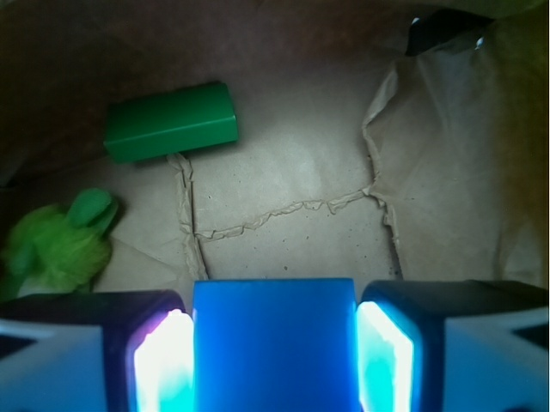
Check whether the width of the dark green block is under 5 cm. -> Yes
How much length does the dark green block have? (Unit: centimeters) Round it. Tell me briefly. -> The longest visible dimension of the dark green block is 6 cm.
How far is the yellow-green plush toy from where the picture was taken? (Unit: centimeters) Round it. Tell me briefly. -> The camera is separated from the yellow-green plush toy by 13 cm.
